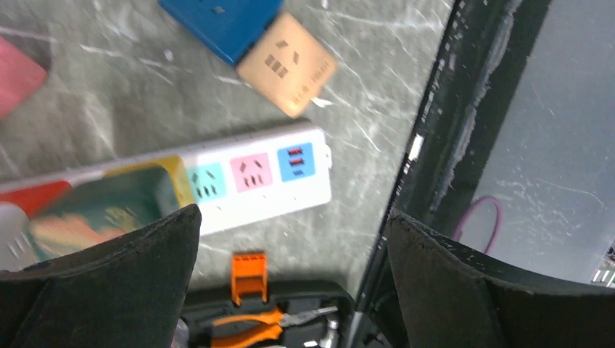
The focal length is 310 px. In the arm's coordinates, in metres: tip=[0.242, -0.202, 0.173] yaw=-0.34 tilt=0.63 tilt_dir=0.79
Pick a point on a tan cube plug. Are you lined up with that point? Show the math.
Tan cube plug: at (287, 67)
Going straight down, the gripper lands at: (253, 147)
Gap right in the image ≈ 0.023 m
Gap up in the image ≈ 0.067 m
Image right, in the arm's axes = (cos(yaw), sin(yaw)) = (cos(-0.34), sin(-0.34)) = (0.943, -0.333)
Image up, in the arm's axes = (-sin(yaw), cos(yaw)) = (0.333, 0.943)
Move = gap right × image right + gap up × image up = 0.023 × (0.943, -0.333) + 0.067 × (0.333, 0.943) = (0.044, 0.056) m
Goal = tip + move = (0.242, -0.202) + (0.044, 0.056) = (0.286, -0.146) m
Distance to move = √(0.044² + 0.056²) = 0.071 m
Lined up (within 0.02 m)? 0.071 ≥ 0.02, so no
